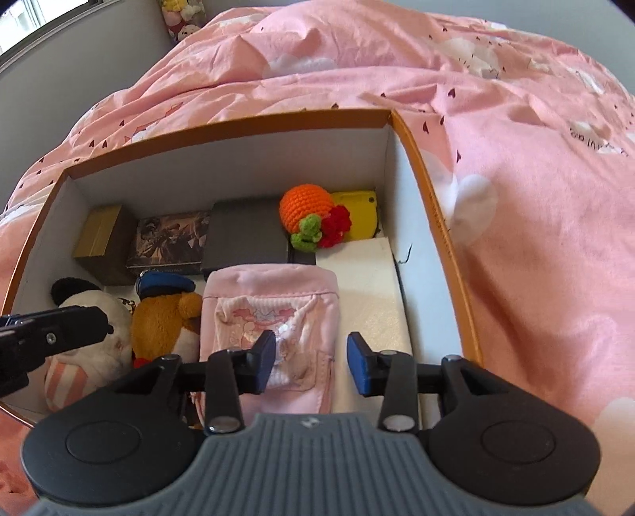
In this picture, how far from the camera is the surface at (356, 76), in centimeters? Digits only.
36.5
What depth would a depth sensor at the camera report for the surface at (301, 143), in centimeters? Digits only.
20.7
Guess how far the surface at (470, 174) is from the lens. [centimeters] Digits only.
22.8
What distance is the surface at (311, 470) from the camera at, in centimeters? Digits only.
4.4
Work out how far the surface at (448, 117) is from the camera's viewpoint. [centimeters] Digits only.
27.8
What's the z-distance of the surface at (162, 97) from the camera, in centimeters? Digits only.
41.6
